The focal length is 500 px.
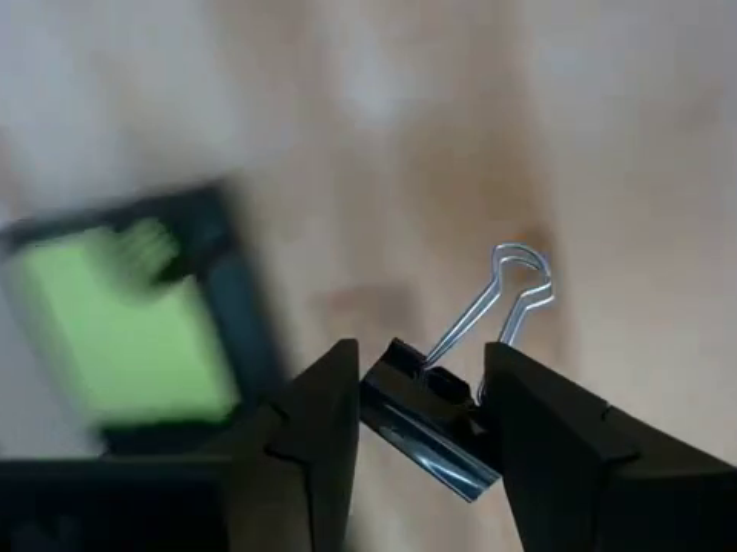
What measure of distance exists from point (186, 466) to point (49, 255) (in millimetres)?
169

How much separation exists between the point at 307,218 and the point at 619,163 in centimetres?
8.7

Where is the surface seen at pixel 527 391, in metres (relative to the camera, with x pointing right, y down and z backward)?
(0.026, 0.019, -0.080)

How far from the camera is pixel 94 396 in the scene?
197 mm

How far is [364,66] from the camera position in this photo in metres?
0.13

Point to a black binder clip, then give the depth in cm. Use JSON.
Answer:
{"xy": [430, 427], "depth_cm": 9.9}

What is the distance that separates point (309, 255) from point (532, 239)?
0.219ft

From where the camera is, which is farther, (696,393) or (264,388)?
(264,388)

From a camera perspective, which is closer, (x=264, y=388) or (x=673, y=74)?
(x=673, y=74)

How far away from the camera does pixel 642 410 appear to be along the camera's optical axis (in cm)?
14.4

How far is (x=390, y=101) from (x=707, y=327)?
0.344ft

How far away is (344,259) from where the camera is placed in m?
0.15

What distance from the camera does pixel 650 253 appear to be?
128 mm

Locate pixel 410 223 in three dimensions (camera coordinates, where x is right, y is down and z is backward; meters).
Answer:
(0.012, -0.015, -0.143)

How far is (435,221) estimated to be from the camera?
0.463 ft

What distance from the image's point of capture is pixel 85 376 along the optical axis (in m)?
0.19

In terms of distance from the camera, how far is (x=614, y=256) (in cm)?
13.1

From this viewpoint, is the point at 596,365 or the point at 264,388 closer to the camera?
the point at 596,365
